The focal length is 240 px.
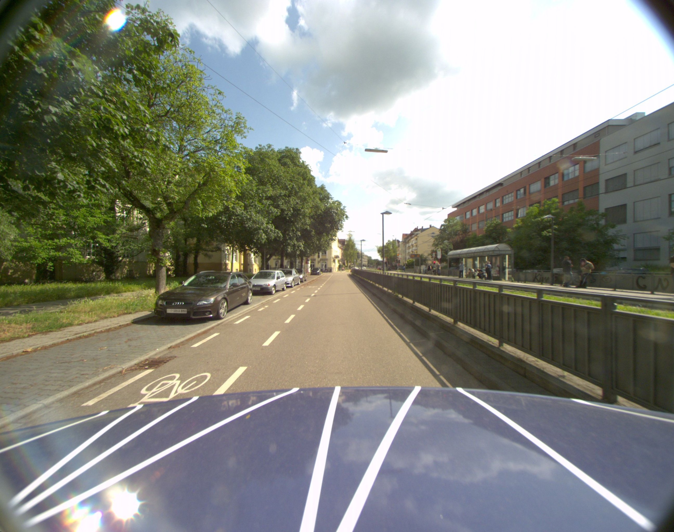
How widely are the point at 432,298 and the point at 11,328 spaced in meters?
10.6

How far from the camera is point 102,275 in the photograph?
26052 millimetres

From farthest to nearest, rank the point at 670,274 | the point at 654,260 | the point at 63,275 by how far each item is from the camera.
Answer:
the point at 654,260 > the point at 63,275 > the point at 670,274

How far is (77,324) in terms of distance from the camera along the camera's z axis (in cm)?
656

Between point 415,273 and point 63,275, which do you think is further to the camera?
point 415,273

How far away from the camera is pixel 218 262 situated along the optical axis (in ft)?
130

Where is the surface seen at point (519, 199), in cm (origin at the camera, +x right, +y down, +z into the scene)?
(3964, -1513, 5177)

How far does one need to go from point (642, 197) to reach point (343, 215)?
39.2 meters

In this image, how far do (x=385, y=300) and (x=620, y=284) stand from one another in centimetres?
1196

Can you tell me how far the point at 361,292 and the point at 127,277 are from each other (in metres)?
30.8

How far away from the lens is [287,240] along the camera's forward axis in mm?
22222

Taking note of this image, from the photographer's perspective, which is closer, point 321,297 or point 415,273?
point 321,297

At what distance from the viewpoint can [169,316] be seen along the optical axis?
640 centimetres

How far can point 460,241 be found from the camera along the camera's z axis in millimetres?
49488

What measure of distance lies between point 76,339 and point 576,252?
39.6 metres

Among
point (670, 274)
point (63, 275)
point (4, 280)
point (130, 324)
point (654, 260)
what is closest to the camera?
point (130, 324)

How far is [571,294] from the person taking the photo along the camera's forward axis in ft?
38.4

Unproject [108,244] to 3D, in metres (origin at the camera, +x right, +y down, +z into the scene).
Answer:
(-18.60, -1.94, 19.15)

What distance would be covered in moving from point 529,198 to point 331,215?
46.8 metres

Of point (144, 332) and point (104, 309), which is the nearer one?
point (144, 332)

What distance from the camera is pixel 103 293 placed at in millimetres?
11546

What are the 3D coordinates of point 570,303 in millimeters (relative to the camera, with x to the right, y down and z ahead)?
(10134, 1532, 10344)

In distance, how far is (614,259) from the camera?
27.9m
